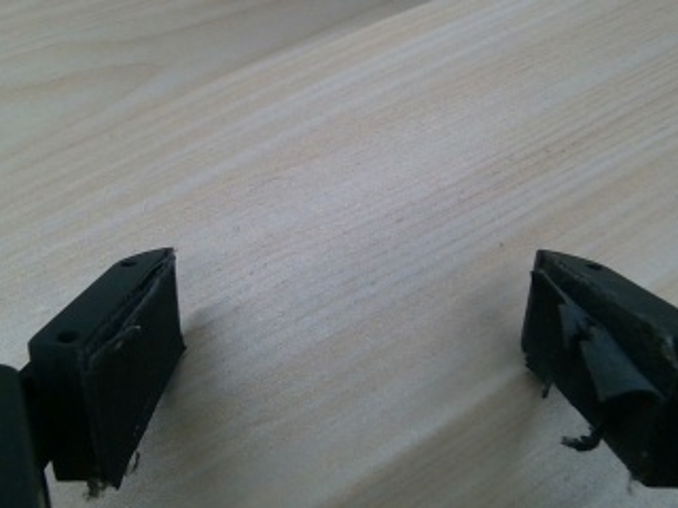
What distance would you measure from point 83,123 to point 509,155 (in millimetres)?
124

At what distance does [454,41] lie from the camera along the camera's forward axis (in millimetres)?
155

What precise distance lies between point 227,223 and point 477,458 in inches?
3.08

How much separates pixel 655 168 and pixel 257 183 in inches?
4.34

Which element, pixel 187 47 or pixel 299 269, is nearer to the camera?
pixel 299 269

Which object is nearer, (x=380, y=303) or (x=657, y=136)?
(x=380, y=303)

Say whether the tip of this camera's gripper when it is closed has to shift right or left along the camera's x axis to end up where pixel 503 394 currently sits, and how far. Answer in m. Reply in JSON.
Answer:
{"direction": "right", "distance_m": 0.032}

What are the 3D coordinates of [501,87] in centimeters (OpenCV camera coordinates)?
(5.0, -5.1, 14.5)

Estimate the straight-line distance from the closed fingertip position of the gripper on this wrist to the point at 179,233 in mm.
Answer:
45

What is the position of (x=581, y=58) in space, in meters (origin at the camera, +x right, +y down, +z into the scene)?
(0.078, -0.063, 0.153)

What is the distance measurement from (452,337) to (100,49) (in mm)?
141

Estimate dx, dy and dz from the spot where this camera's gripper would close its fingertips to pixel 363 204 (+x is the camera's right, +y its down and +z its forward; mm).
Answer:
(4, -21, 8)

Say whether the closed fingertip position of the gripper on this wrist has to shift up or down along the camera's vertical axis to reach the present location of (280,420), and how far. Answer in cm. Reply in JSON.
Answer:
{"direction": "down", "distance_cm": 2.7}

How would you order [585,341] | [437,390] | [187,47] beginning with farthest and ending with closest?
1. [187,47]
2. [437,390]
3. [585,341]

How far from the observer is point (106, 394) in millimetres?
63

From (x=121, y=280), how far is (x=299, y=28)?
0.12 metres

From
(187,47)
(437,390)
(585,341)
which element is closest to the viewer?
(585,341)

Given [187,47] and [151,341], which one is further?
[187,47]

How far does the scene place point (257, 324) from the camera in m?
0.10

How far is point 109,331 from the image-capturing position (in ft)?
0.21

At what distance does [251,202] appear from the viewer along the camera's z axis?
0.12 meters

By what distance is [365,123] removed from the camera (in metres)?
0.14

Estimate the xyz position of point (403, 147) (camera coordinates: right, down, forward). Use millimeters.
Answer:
(18, -30, 132)

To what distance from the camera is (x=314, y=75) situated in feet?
0.47

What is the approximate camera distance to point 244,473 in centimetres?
9.0

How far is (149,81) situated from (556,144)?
0.405 feet

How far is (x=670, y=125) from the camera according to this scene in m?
0.14
